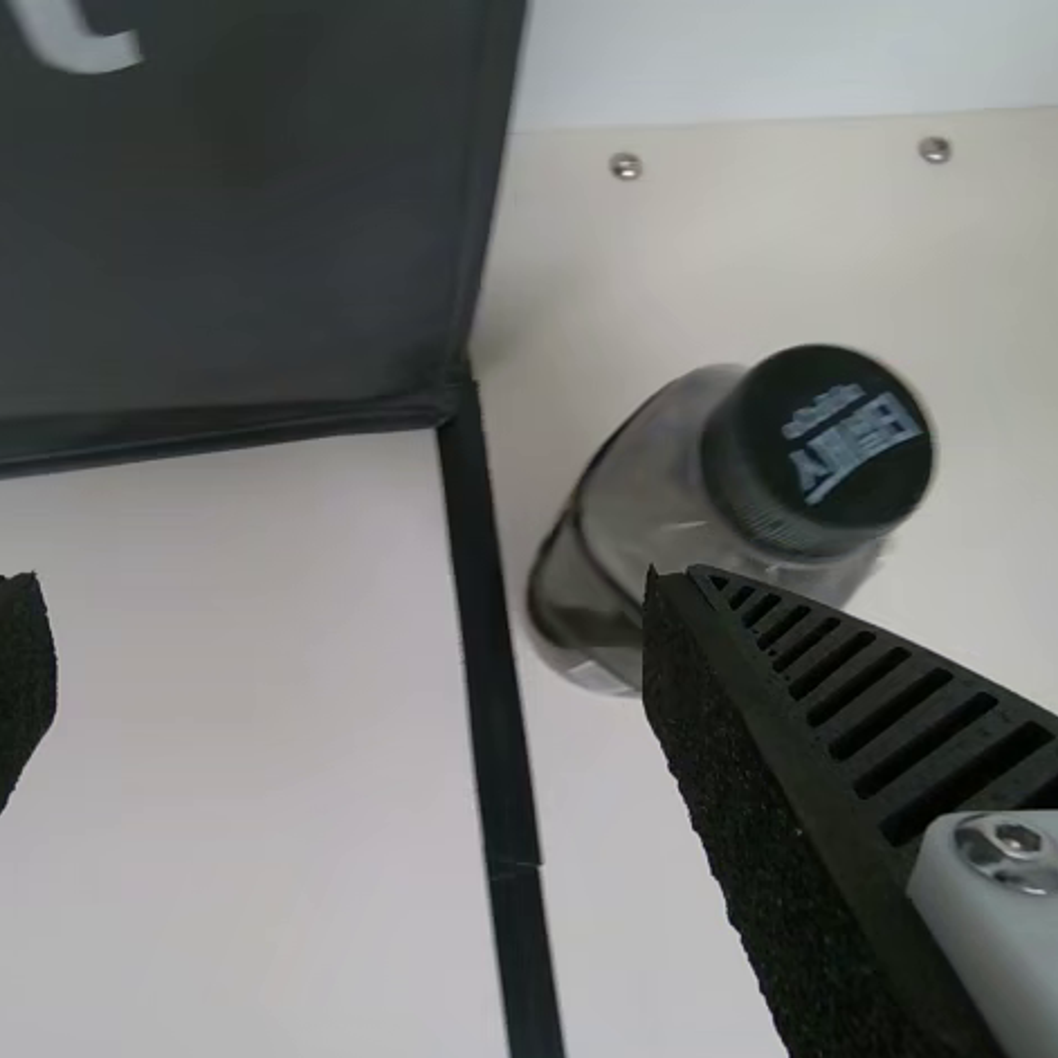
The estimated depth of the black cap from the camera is 6.3 inches.
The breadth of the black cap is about 1.6 inches.
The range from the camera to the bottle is 6.3 inches.
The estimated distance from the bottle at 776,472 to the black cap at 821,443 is 0.4 inches.
